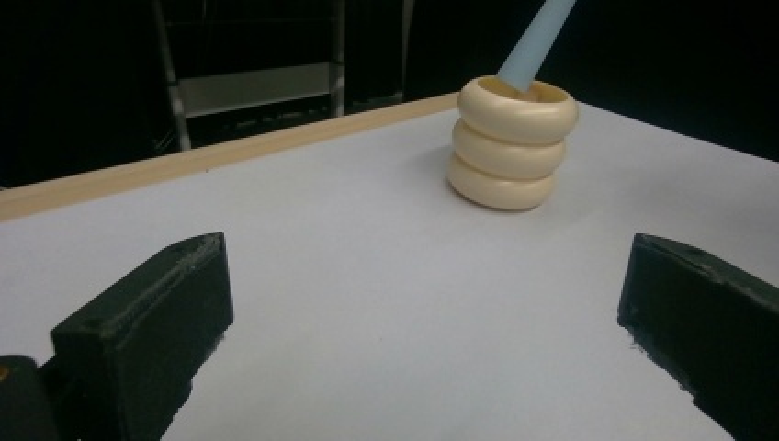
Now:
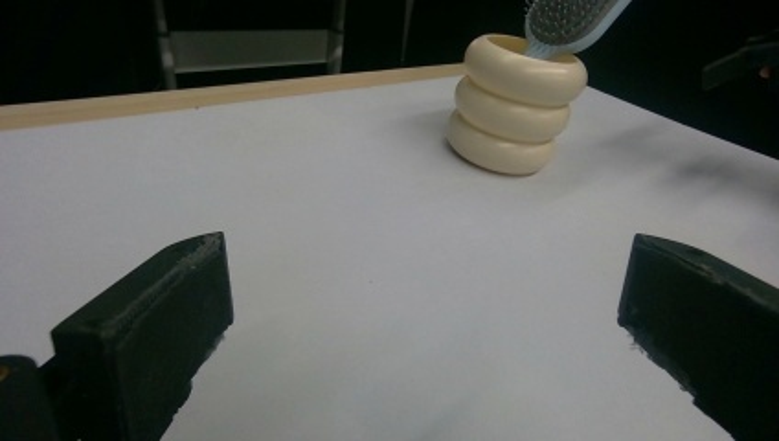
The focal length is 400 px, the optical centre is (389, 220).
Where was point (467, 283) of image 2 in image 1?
[475, 332]
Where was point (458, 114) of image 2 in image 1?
[456, 156]
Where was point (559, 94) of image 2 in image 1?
[553, 131]
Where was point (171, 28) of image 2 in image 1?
[179, 76]
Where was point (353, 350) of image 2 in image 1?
[367, 413]
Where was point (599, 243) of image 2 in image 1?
[606, 275]
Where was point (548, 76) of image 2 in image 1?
[539, 116]
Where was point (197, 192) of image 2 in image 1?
hidden
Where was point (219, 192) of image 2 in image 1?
[232, 257]
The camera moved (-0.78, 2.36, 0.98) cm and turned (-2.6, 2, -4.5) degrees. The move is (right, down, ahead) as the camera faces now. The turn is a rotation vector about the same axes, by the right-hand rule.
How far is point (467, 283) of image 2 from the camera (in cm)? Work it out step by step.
Same point in image 1: (475, 332)
Lens distortion: small
Without the rotation = (475, 332) rotated by (2.6, -2, 4.5) degrees = (451, 318)
Shift in y = 318 - 283 = 35 px
Pixels from centre = 318 - 220 = 98 px
Depth = (focal length · move down - pixels from centre · move ahead) / shift = (400 · 2.36 - 98 · 0.98) / 35 = (944 - 96.04) / 35 = 847.96 / 35 = 24.2 cm
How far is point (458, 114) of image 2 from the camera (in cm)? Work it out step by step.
Same point in image 1: (456, 156)
Lens distortion: small
Without the rotation = (456, 156) rotated by (2.6, -2, 4.5) degrees = (448, 143)
Shift in y = 143 - 114 = 29 px
Pixels from centre = 143 - 220 = -77 px
Depth = (focal length · move down - pixels from centre · move ahead) / shift = (400 · 2.36 - (-77) · 0.98) / 29 = (944 - (-75.46)) / 29 = 1019.46 / 29 = 35.2 cm
